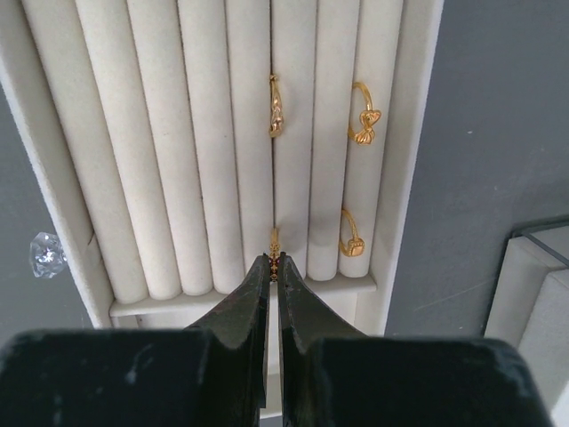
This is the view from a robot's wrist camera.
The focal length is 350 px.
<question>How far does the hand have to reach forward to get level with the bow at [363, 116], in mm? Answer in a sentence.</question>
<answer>Looking down the gripper's axis, the fingertips are behind the bow at [363, 116] by 24 mm.</answer>
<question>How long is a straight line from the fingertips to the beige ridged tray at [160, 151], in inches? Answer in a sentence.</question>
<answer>Measured at the fingertips, my distance to the beige ridged tray at [160, 151] is 2.5 in.</answer>
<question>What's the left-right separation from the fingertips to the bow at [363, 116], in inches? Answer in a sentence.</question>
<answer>The horizontal offset in the image from the tool tip to the bow at [363, 116] is 1.2 in to the right.</answer>
